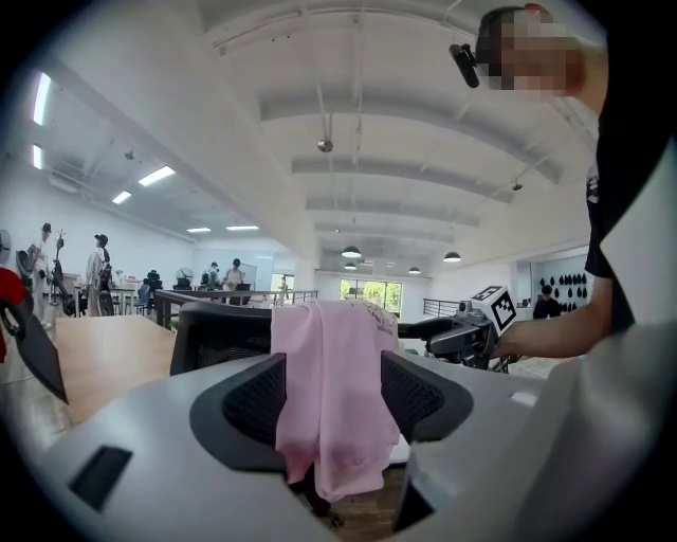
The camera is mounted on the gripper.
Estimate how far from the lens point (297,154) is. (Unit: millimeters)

2657 millimeters

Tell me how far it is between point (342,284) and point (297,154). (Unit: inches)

183.6 inches

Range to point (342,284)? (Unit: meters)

6.283 meters

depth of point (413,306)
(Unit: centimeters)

601.4 centimeters

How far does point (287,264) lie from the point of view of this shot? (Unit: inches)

216.6 inches

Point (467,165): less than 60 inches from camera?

nope

